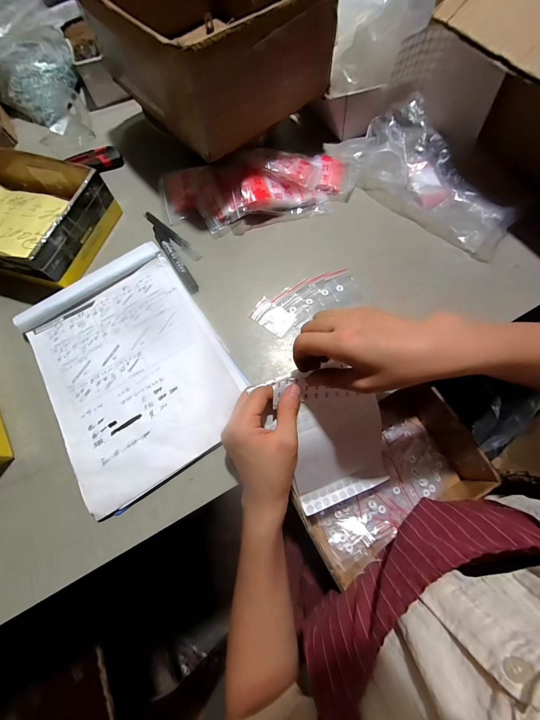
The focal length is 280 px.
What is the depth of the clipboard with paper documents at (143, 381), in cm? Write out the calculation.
Edges: (77, 281), (183, 470)
True size across the line of sight ≈ 28.9 cm
Size in the image = √((183 − 77)² + (470 − 281)²) = 217 px
Distance = focal length × true size / size in the image = 280 × 28.9 / 217 = 37.3 cm
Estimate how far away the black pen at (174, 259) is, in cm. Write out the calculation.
Edges: (147, 212), (198, 291)
True size across the line of sight ≈ 15.3 cm
Size in the image = √((198 − 147)² + (291 − 212)²) = 94 px
Distance = focal length × true size / size in the image = 280 × 15.3 / 94 = 45.6 cm
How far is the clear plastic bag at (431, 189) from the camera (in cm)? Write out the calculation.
Edges: (370, 123), (492, 258)
True size across the line of sight ≈ 28.8 cm
Size in the image = √((492 − 370)² + (258 − 123)²) = 182 px
Distance = focal length × true size / size in the image = 280 × 28.8 / 182 = 44.3 cm
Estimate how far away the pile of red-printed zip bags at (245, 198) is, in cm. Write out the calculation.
Edges: (167, 213), (349, 164)
True size across the line of sight ≈ 30.8 cm
Size in the image = √((349 − 167)² + (213 − 164)²) = 188 px
Distance = focal length × true size / size in the image = 280 × 30.8 / 188 = 45.9 cm
